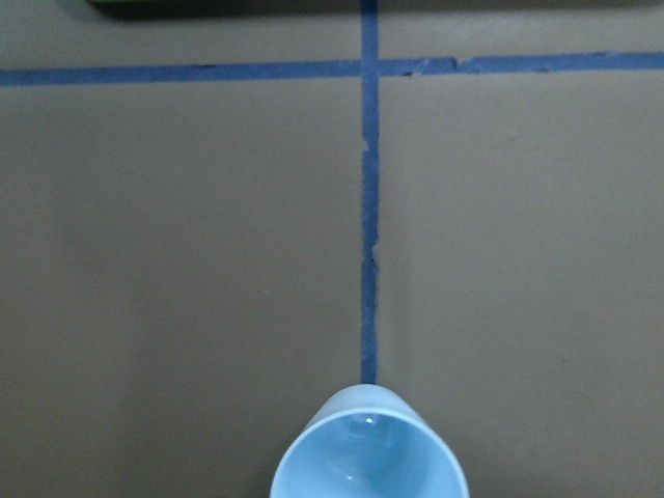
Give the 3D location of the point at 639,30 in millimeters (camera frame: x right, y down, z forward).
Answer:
(172, -122, 267)

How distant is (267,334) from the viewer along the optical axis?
0.27 metres

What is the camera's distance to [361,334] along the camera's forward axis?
27.0 centimetres

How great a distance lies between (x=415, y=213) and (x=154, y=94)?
6.55 inches

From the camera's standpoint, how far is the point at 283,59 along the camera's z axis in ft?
0.91

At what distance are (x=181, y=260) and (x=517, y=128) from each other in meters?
0.20

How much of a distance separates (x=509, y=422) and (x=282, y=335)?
0.14 m

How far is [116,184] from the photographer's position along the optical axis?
279 millimetres

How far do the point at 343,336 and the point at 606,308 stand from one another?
0.14 meters

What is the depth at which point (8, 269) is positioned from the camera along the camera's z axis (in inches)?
11.04

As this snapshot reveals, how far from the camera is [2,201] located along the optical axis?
0.925ft

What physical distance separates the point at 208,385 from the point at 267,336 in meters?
0.04

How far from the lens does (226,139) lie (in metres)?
0.28

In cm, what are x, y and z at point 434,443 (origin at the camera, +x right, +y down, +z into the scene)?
(4.1, 7.9, 19.4)

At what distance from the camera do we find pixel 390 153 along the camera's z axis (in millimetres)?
272

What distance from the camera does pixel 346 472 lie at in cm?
25.7

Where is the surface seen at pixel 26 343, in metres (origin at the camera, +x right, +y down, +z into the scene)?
(-0.179, 0.056, 0.279)

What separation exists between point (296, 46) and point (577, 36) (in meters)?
0.16
